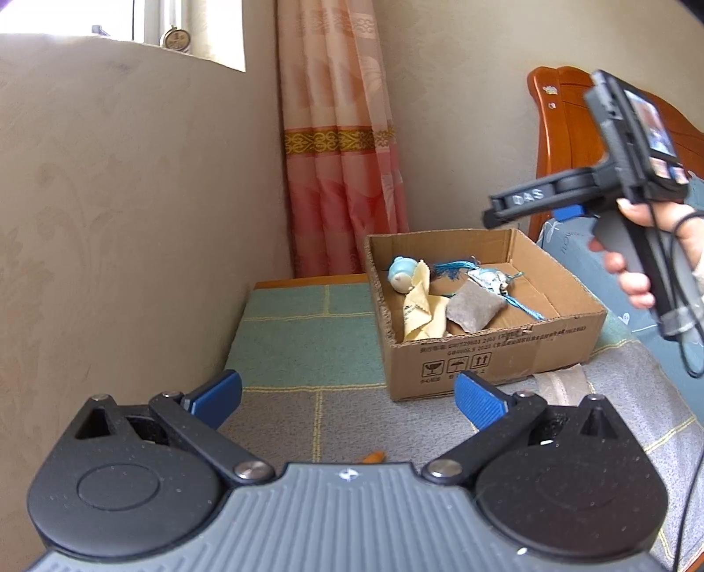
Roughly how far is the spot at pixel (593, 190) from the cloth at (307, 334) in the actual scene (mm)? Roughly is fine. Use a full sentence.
The segment joining the spot at pixel (593, 190) and the cloth at (307, 334) has a length of 345 mm.
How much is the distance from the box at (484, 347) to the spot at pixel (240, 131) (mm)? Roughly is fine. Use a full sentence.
As the crow flies, the box at (484, 347) to the spot at pixel (240, 131) is 469 mm.
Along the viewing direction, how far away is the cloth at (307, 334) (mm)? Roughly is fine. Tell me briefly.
The cloth at (307, 334) is at a depth of 403 mm.
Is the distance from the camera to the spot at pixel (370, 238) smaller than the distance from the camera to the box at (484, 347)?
No.
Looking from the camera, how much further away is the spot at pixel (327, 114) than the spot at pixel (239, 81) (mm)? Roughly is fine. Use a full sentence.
With the spot at pixel (239, 81) set to zero depth, the spot at pixel (327, 114) sits at 290 mm.
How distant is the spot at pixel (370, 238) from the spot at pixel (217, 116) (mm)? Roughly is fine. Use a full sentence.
The vector from the spot at pixel (217, 116) to the spot at pixel (370, 238) has a length of 278 mm.
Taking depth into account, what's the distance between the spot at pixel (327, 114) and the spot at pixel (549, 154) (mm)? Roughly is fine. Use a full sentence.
The spot at pixel (549, 154) lies at a distance from the spot at pixel (327, 114) of about 821 mm.
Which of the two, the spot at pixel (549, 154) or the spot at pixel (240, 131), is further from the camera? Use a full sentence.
Measured from the camera, the farther of the spot at pixel (549, 154) and the spot at pixel (240, 131) is the spot at pixel (549, 154).
